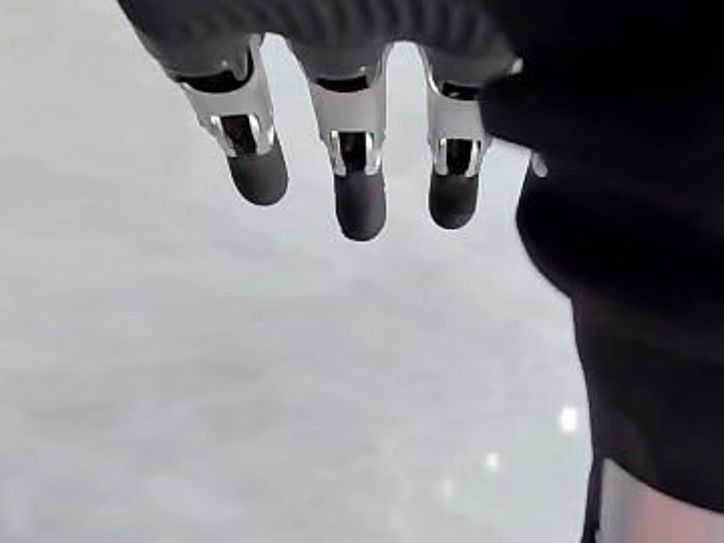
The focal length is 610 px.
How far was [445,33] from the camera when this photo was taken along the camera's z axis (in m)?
0.077

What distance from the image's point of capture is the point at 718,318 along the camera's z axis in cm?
5.1

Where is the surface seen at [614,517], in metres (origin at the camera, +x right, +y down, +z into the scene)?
(0.032, 0.032, 0.072)

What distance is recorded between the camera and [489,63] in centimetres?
9.6

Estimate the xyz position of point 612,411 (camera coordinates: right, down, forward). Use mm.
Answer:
(29, 16, 67)

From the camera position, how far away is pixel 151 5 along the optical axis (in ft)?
0.272

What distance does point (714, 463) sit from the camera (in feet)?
0.191

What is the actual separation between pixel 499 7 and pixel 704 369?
0.040 meters

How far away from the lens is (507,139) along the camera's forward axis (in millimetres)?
65

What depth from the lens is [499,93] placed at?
63mm

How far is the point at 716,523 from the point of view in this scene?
61mm

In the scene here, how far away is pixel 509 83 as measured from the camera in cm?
6.2

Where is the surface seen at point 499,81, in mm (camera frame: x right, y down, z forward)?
(15, -20, 64)

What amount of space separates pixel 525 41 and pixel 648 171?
0.058 feet

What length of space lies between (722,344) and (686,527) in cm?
2.5
